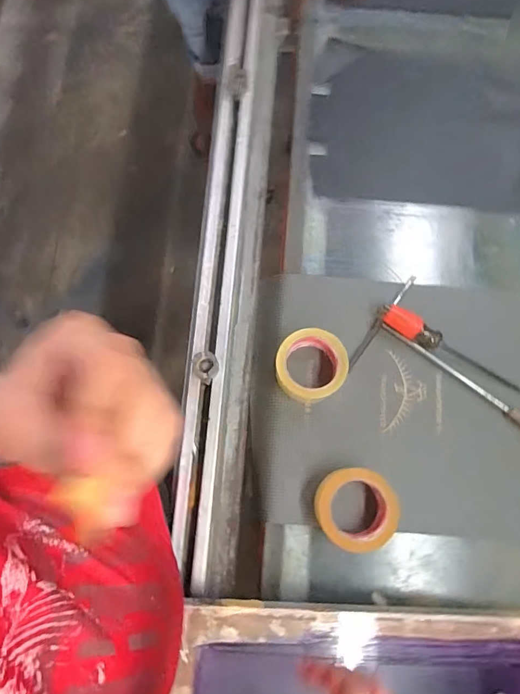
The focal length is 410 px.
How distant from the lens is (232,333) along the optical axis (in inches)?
25.50

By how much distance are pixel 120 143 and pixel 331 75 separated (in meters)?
1.191

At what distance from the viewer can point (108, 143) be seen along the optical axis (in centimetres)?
169.8

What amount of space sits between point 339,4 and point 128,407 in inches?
38.78

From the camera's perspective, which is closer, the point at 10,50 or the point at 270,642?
the point at 270,642

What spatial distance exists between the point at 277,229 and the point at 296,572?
4.082ft

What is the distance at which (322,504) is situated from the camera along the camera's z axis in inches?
22.00

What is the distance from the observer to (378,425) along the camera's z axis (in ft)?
2.030

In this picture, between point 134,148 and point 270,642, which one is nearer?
point 270,642

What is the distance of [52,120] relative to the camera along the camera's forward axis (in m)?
1.680

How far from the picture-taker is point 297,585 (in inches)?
21.97

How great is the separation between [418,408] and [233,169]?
1.602 ft

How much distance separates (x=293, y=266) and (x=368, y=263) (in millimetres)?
122

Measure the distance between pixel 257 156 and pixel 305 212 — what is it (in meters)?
0.136

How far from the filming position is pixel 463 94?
0.774m

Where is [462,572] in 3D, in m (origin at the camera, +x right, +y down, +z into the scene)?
(0.283, 0.316, 0.551)

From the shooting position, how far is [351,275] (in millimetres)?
677

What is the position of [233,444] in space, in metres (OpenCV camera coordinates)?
(-0.039, 0.148, 0.612)

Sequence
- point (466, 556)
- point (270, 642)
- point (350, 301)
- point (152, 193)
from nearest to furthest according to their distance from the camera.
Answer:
point (270, 642) < point (466, 556) < point (350, 301) < point (152, 193)

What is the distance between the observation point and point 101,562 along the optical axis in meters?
0.322

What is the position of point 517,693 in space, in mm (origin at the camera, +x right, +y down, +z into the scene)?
(317, 427, 475)

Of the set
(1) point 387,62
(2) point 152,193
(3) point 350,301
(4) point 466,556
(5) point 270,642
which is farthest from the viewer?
(2) point 152,193
